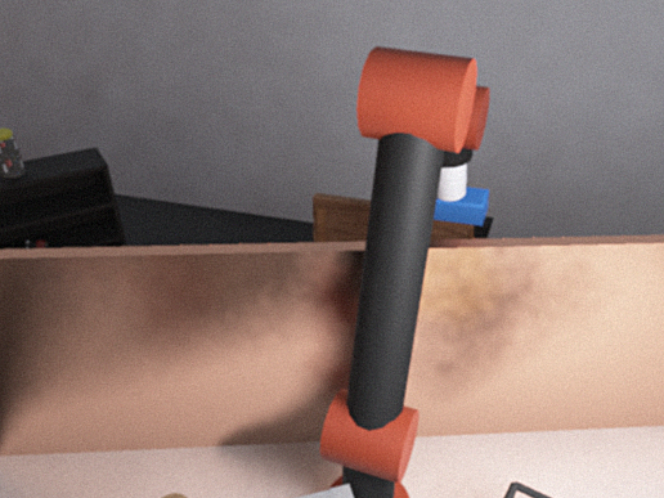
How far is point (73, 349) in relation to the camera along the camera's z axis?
2.755ft

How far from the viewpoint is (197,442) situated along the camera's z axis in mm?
950

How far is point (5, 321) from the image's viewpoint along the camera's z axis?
81.0 cm

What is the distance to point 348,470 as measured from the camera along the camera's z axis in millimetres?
761

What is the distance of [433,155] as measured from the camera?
61.9cm
